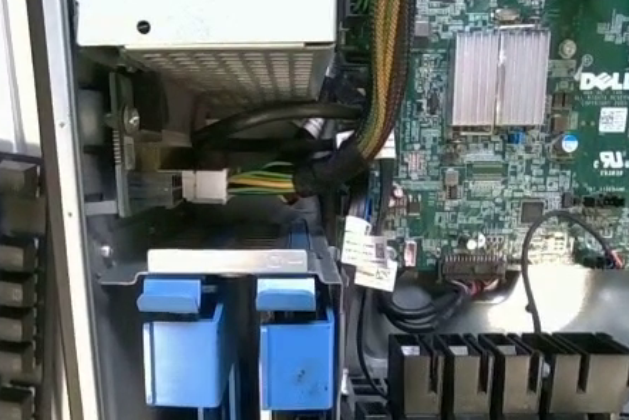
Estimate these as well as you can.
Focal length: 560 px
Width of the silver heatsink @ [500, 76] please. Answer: roughly 1.7 in
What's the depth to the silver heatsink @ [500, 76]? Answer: roughly 10.4 in
